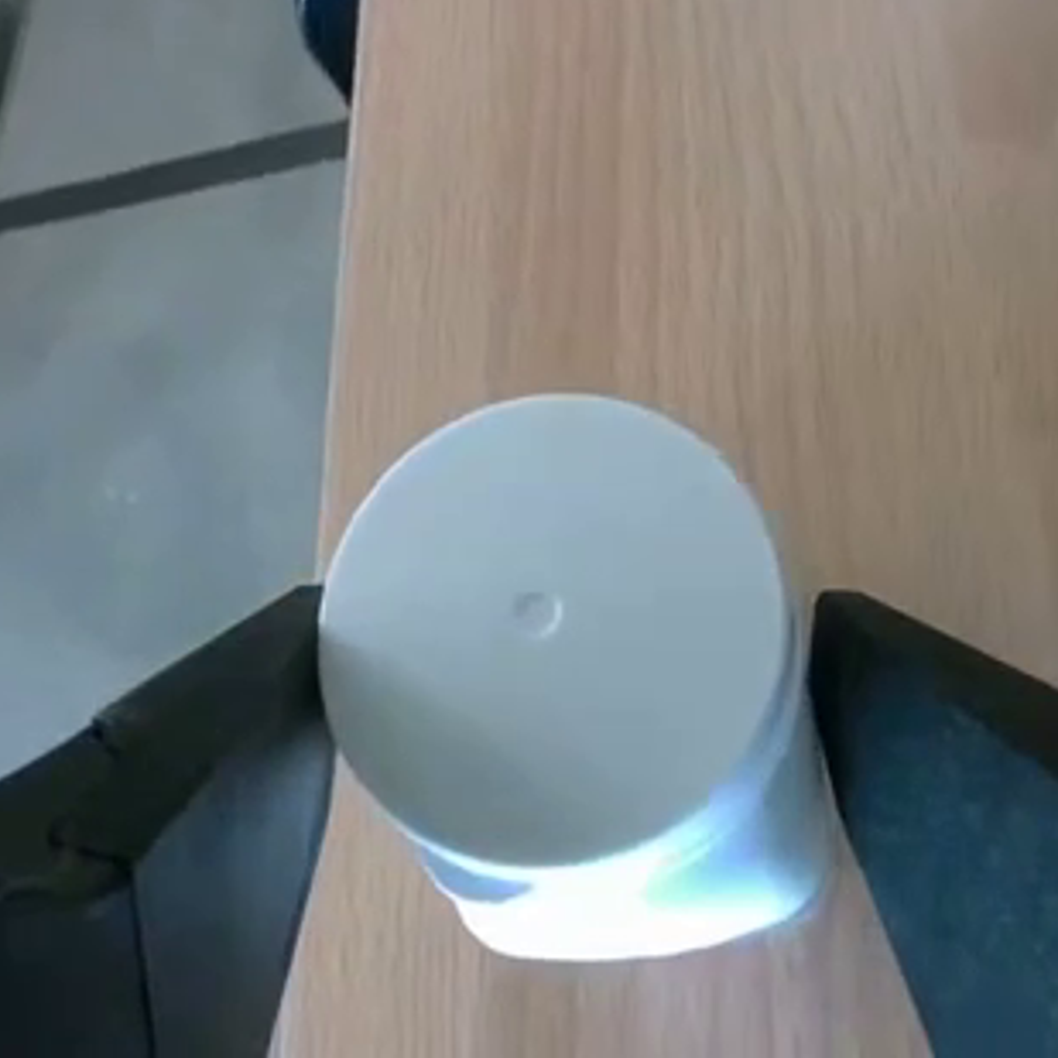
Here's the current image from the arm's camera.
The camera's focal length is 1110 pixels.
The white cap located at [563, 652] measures 3.7 cm across.
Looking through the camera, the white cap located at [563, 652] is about 8.5 cm away.
